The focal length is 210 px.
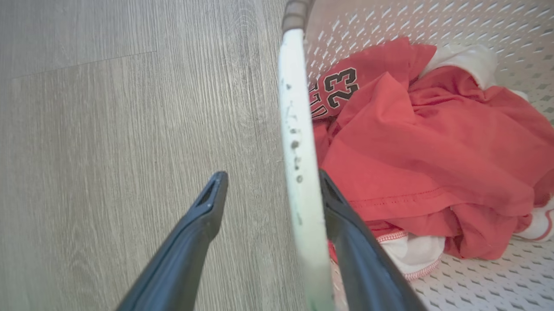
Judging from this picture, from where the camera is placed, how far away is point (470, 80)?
0.640 feet

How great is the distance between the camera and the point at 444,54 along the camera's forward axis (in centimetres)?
19.9

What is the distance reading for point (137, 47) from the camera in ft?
0.817

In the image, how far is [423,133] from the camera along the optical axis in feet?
0.499

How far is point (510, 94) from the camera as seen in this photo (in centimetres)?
19.4

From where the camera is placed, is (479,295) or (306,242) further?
(479,295)

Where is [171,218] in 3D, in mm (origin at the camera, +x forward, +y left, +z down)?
(226, 113, 76)

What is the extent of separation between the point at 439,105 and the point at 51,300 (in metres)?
0.452

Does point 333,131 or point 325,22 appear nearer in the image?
point 325,22

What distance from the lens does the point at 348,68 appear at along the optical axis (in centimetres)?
18.5

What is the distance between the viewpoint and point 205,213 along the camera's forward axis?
7.8 centimetres

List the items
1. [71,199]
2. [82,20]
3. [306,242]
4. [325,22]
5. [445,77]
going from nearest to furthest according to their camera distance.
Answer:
[306,242]
[325,22]
[445,77]
[71,199]
[82,20]

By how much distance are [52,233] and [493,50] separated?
49.9cm

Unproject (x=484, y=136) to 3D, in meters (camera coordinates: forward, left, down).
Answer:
(0.183, -0.188, -0.010)

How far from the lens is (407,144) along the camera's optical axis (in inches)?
6.14

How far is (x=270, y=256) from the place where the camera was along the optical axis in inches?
9.05

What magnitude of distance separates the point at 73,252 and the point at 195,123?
0.640 ft

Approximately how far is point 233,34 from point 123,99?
0.150 meters

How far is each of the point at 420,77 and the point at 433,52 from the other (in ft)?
0.086

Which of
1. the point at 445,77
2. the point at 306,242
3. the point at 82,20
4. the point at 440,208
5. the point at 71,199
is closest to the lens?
the point at 306,242

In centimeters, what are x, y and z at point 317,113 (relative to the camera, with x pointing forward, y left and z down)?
(19.9, -3.9, -3.3)

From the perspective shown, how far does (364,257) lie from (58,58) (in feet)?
1.224

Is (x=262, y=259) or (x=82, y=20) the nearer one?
(x=262, y=259)
